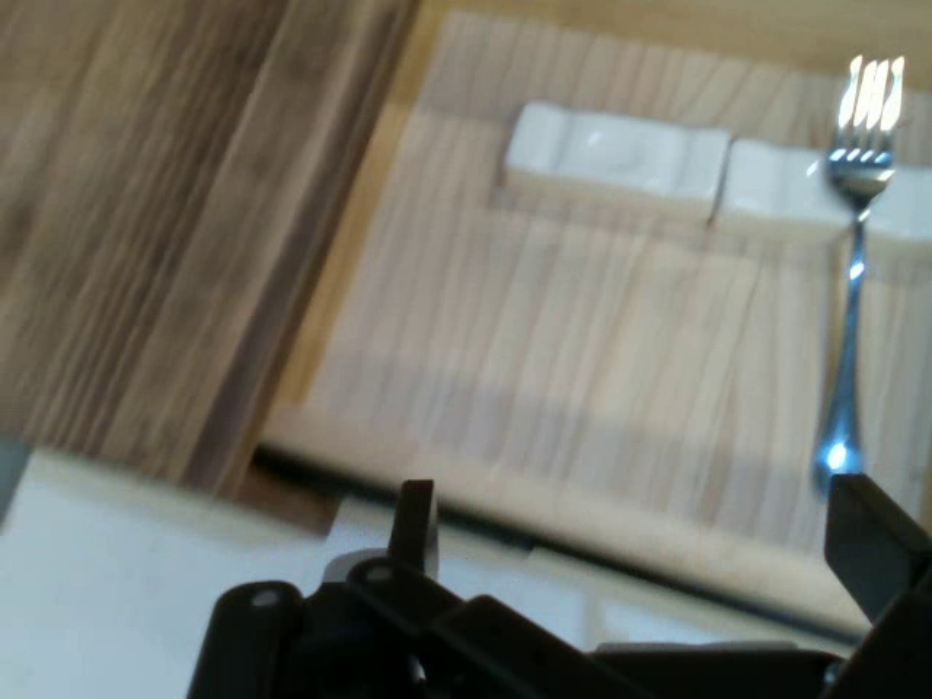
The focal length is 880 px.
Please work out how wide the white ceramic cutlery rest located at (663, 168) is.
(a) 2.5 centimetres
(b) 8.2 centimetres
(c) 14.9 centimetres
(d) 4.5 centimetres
(d) 4.5 centimetres
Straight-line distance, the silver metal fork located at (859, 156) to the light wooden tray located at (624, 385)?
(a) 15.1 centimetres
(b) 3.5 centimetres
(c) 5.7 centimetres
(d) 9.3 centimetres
(a) 15.1 centimetres
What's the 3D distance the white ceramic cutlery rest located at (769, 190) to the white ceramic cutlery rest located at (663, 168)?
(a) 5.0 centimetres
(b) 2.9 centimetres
(a) 5.0 centimetres
